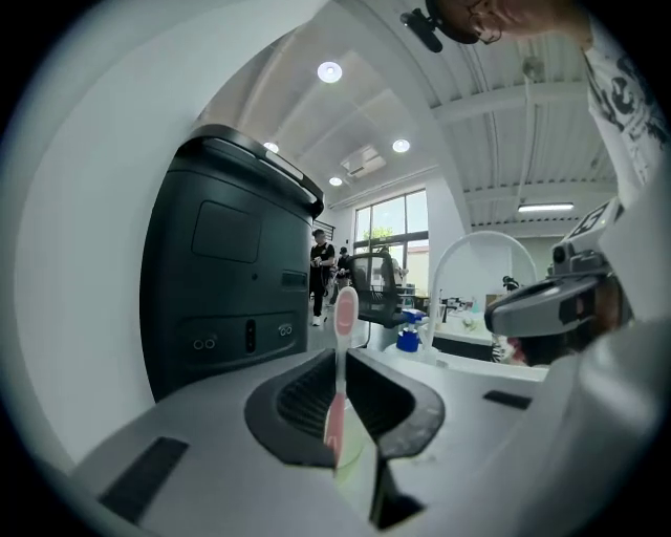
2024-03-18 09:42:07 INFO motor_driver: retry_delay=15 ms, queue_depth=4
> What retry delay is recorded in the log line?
15 ms
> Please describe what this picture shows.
A fisheye view from a gripper shows a pink-and-white toothbrush between its dark jaws, with a large dark cabinet-like object, a chair, a mirror and people in a bright room beyond.
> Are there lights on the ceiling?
Yes, there are.
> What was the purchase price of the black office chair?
The photo does not reveal what the chair cost.
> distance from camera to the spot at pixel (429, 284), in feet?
14.4 ft
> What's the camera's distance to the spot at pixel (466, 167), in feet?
5.9 ft
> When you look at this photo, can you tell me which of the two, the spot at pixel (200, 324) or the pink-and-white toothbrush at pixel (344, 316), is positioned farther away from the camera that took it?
the spot at pixel (200, 324)
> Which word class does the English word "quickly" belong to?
It is an adverb.
